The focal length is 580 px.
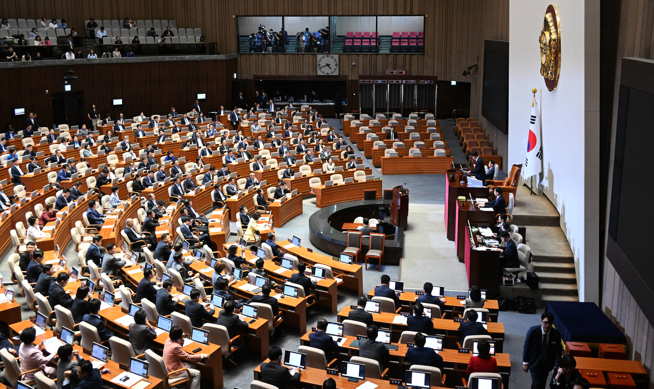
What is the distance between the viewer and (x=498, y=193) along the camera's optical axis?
40.9 ft

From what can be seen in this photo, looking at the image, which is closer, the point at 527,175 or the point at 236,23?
the point at 527,175

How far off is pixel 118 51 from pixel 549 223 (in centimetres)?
2128

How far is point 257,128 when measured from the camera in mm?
25484

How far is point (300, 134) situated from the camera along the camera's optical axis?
81.4ft

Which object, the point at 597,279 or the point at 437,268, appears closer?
the point at 597,279

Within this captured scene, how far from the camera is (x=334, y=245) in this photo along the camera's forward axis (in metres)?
13.8

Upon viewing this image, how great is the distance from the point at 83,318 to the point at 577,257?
8421 mm

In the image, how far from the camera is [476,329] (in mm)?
8164

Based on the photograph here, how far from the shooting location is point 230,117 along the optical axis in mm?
26797

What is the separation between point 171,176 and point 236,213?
301cm

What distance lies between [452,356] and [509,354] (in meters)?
1.28

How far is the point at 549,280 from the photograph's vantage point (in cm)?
1127

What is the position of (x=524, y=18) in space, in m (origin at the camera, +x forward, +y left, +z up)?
(16.36, -5.56, 4.94)

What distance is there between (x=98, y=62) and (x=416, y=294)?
2117 cm

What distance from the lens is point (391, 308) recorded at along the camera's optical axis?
9.31 metres

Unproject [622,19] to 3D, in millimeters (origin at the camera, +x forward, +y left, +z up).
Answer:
(9312, -4725, 2804)

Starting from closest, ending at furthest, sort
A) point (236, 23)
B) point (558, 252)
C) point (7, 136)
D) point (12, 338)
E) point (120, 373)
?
point (120, 373), point (12, 338), point (558, 252), point (7, 136), point (236, 23)

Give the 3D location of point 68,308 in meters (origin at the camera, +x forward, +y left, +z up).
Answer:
(8.91, 3.96, -1.75)

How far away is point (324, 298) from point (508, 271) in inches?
137

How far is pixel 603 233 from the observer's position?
32.8ft

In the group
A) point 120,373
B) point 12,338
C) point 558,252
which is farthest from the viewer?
point 558,252
